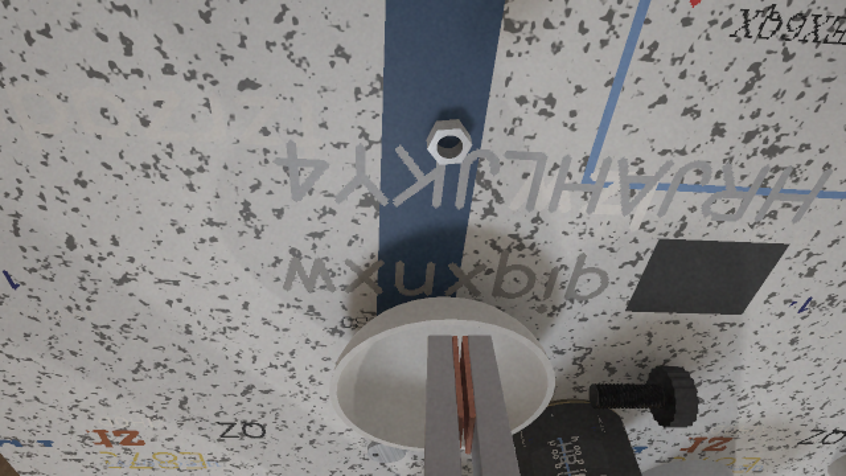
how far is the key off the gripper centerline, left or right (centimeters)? 2.9 to the left
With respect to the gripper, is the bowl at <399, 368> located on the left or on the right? left
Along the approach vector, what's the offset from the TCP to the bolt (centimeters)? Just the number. 6.9
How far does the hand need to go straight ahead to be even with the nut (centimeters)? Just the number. 7.8
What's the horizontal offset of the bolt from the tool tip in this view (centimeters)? 10.5 to the right
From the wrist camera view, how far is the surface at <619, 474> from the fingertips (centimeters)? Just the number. 17.2
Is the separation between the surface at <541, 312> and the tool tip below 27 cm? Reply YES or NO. YES
